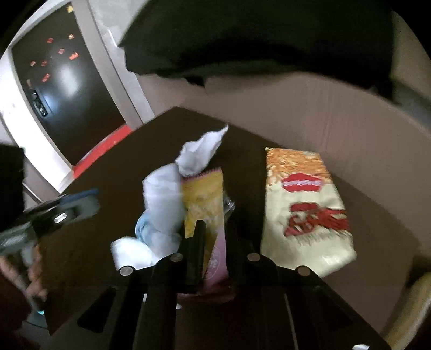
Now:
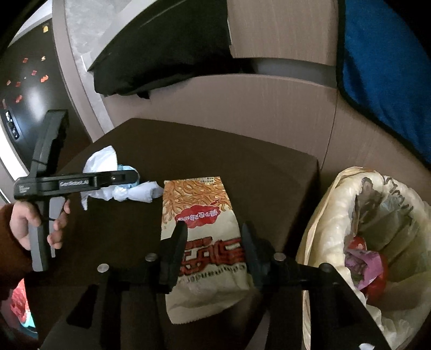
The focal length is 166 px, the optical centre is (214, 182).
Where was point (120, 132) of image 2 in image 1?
[159, 129]
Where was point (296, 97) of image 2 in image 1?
out of view
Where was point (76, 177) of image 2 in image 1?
moved
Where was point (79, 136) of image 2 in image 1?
[113, 112]
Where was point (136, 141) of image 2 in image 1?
hidden
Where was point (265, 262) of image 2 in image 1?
on the gripper
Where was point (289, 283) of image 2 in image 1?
on the gripper
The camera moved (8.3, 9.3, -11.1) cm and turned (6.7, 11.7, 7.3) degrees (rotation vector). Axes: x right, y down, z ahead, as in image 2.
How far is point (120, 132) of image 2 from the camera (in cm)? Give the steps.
Match in image 1: (159, 129)
Lens distortion: too large to triangulate
Estimated depth: about 42.5 cm
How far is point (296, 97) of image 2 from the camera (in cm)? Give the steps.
Match in image 1: out of view, so can't triangulate
Estimated depth: about 18.4 cm
